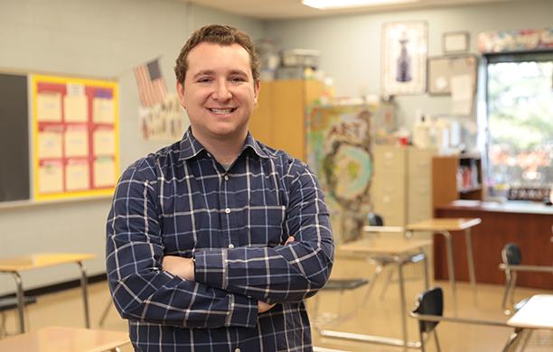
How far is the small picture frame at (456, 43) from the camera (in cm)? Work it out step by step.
Edge pixels: (442, 42), (469, 42)
Real span ≈ 34.6 cm
Span in the image = 469 − 442 = 27 px
Focal length ≈ 800 px
Distance = focal length × real span / span in the image = 800 × 34.6 / 27 = 1025.2 cm
